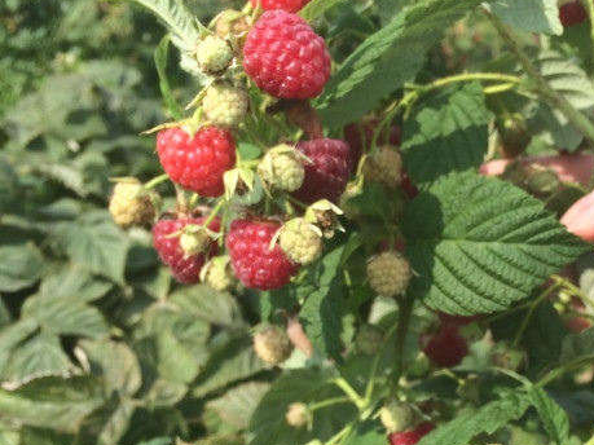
**Question:** Quick one: depth of the dark purple raspberry @ (286, 57)? Reply in plain English.
**Answer:** Looks like 298 millimeters.

**Question:** What's the distance from my viewpoint to the serrated leaf @ (482, 245)? Reply in plain English.
**Answer:** Approximately 340 millimeters.

**Question:** The spot at pixel (264, 234) — depth? Reply in plain English.
**Answer:** Approximately 313 millimeters.

**Question:** What's the depth of the spot at pixel (583, 347) in this frame? Reply in plain English.
**Answer:** I'd estimate 378 millimeters.

